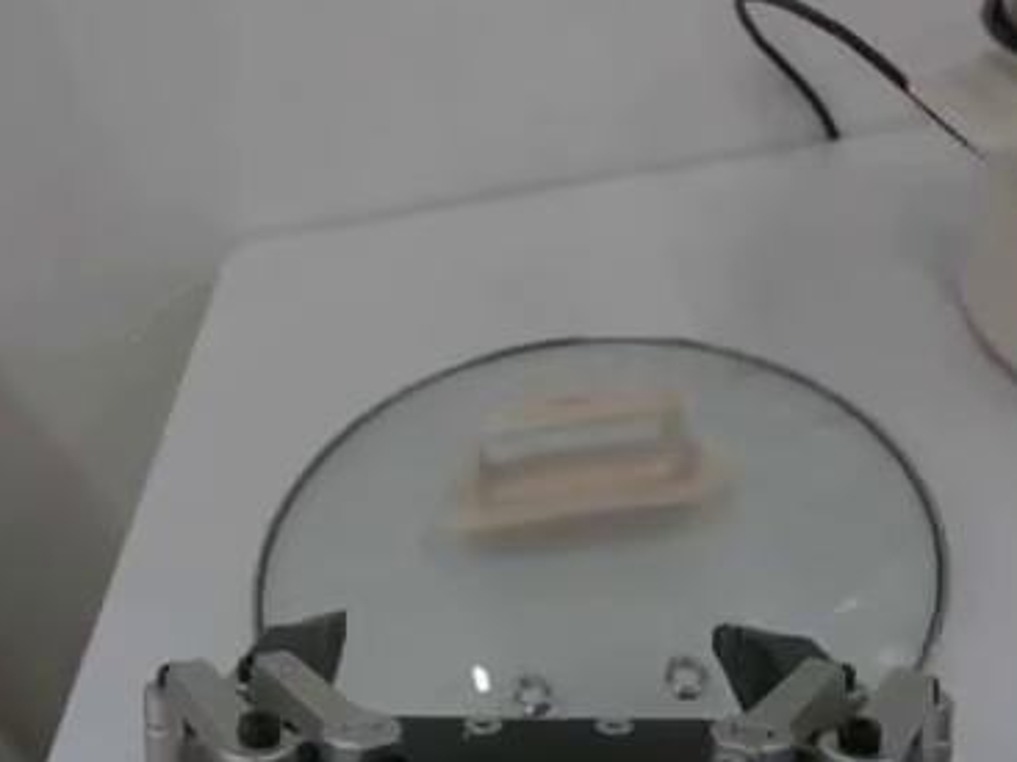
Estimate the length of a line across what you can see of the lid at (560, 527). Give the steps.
Actual size ≈ 28.5 cm
Opposite edges: (272, 527), (938, 527)
Apparent size = 938 − 272 = 666 px
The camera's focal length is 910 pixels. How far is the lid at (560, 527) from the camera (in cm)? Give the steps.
Distance = focal length × actual size ÷ apparent size = 910 × 28.5 ÷ 666 = 38.9 cm
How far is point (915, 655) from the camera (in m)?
0.32
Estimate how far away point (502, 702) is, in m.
0.33
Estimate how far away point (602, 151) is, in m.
0.66
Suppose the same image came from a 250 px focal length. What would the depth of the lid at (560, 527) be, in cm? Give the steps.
Distance = focal length × actual size ÷ apparent size = 250 × 28.5 ÷ 666 = 10.7 cm
